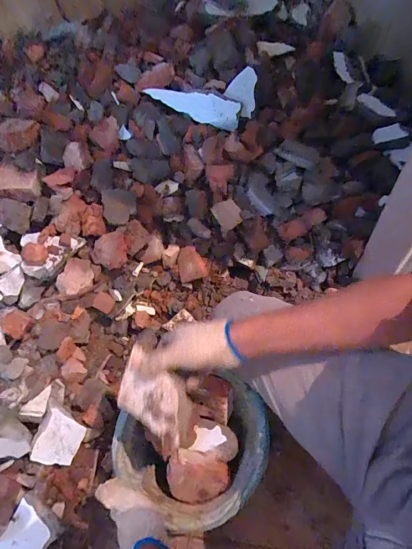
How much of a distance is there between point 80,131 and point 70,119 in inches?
2.23

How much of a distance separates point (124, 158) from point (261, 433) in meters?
0.674

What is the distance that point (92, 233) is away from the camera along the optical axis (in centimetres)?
73.2

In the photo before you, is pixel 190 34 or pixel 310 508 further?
pixel 190 34

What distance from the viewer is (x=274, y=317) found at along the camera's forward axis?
43.2 cm

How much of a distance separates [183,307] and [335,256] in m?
0.411

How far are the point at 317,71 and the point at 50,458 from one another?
1138mm

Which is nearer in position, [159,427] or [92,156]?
[159,427]

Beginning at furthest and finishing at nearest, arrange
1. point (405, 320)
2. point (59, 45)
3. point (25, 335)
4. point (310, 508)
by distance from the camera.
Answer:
point (59, 45), point (25, 335), point (310, 508), point (405, 320)

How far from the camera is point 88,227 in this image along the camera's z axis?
2.394 ft

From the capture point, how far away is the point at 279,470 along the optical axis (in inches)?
24.97

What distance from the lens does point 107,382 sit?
74.9 centimetres

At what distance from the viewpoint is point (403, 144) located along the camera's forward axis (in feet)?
2.779

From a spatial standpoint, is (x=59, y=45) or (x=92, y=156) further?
(x=59, y=45)

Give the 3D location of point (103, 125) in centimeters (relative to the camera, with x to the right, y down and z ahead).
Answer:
(-23.9, -34.7, 74.7)

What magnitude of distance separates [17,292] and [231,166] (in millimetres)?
568

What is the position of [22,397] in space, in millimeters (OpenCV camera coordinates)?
(-359, 241, 629)

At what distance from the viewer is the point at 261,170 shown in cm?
82.1

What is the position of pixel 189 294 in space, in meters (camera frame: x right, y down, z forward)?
(-0.045, 0.054, 0.863)

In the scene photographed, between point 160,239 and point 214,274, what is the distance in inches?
6.70

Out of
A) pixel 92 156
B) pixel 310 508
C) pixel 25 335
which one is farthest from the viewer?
pixel 92 156

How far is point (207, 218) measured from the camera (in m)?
0.845

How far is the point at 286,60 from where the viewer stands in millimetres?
916
